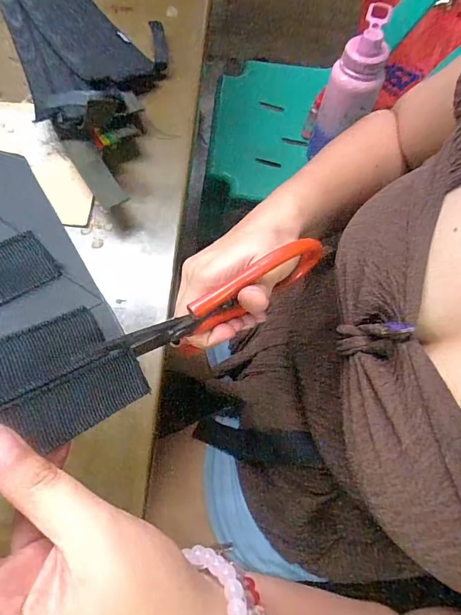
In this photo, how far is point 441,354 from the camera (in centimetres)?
21.8

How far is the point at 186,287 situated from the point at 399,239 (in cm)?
13.4

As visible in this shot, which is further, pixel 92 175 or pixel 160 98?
pixel 160 98

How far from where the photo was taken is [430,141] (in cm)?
35.2

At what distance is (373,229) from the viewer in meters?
0.258

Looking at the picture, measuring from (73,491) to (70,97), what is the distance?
1.265 feet

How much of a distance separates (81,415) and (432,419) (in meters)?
0.169

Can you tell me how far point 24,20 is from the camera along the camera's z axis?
459 mm

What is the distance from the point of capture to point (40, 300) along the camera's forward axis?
0.558 ft

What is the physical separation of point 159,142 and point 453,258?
33.9 centimetres

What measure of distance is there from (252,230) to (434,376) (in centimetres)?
13.6

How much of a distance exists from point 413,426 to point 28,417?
186 millimetres

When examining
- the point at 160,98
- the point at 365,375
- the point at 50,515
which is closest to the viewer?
the point at 50,515

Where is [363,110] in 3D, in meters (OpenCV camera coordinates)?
(0.248, -0.376, 0.745)

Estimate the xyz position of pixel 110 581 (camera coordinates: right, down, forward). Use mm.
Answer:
(-41, 93, 128)

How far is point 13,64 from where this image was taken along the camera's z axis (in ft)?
1.515

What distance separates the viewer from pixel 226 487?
0.453 m

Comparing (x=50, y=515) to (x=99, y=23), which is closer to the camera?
(x=50, y=515)

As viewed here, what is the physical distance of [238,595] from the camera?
16.7 cm

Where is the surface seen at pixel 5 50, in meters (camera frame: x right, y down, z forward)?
(-0.291, -0.332, 0.463)

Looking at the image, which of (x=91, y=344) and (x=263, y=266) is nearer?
(x=91, y=344)

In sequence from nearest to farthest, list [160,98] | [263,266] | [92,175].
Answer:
[263,266] < [92,175] < [160,98]

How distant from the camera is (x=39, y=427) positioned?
0.509 ft
